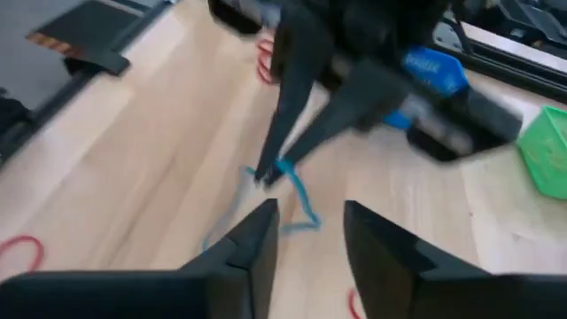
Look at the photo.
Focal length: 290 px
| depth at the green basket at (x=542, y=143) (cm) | 35.3 |
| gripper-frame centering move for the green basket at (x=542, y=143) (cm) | right by 30.8, down by 4.8 |
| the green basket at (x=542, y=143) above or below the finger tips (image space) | above |
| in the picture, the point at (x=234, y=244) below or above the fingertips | below |
